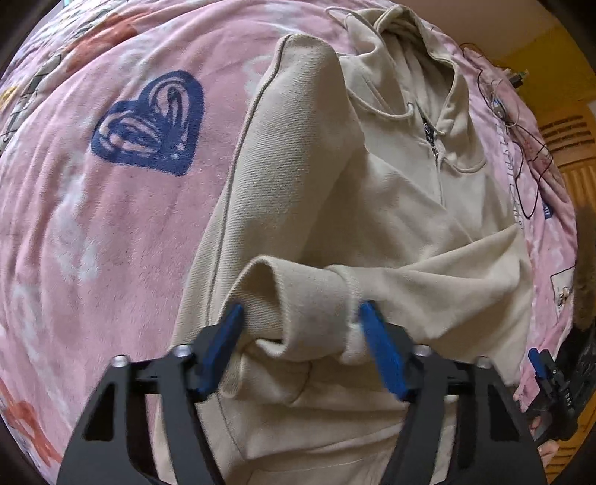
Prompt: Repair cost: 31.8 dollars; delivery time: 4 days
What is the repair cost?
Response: The repair cost is 31.8 dollars.

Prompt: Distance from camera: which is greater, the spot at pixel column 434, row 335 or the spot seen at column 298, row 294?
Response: The spot at pixel column 434, row 335.

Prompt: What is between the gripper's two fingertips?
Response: A folded part of the beige garment

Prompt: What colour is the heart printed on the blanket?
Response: The heart is dark blue.

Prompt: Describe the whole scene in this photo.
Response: A beige zip-neck top lies partly folded on a pink patterned blanket. Dark gripper jaws with blue tips reach in from the bottom of the view. Another similar blue-tipped device is partly visible at the right, near some thin dark wires.

